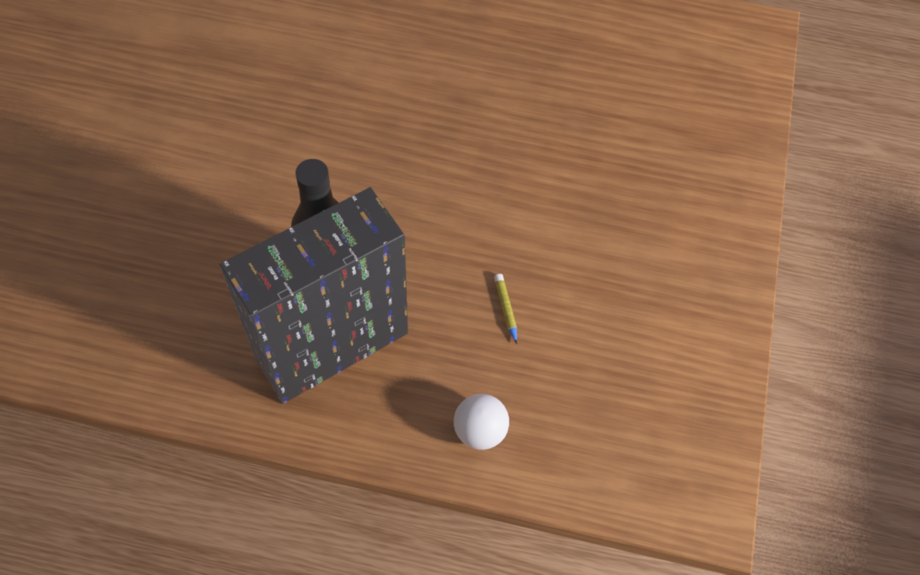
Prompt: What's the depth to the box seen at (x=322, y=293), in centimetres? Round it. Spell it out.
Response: eighty-nine centimetres

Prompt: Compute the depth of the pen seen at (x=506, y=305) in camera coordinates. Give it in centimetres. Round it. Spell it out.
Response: one hundred nine centimetres

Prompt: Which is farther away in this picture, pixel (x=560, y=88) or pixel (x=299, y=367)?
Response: pixel (x=560, y=88)

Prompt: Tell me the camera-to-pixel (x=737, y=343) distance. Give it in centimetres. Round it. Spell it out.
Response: one hundred nine centimetres

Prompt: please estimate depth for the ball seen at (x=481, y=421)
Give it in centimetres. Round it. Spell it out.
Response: ninety-eight centimetres

